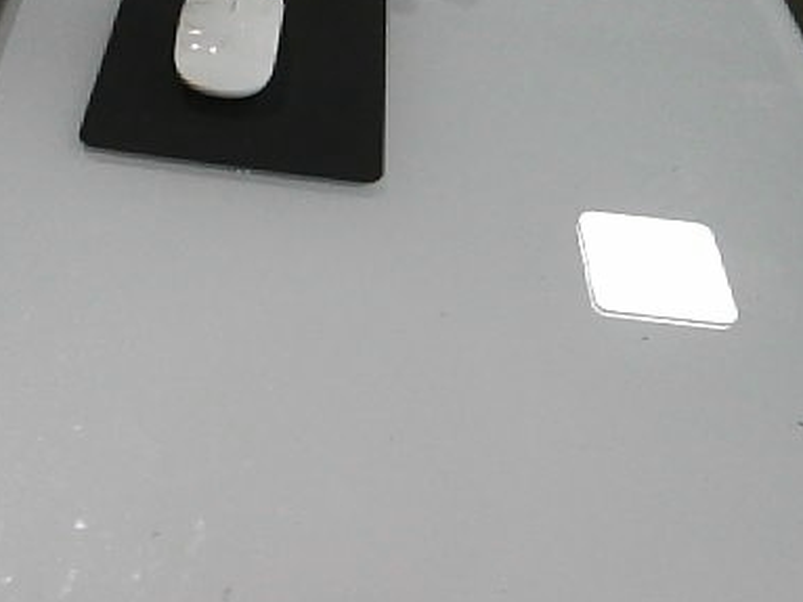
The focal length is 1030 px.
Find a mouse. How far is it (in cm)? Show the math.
Location: (229, 38)
Endpoints: (178, 32), (277, 49)
Span in the image = √((277 - 178)² + (49 - 32)²) = 100 px
True span ≈ 5.7 cm
Distance = focal length · true span / span in the image = 1030 · 5.7 / 100 = 58.7 cm
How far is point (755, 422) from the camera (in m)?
0.469
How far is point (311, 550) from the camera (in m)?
0.406
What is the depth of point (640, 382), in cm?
47.7
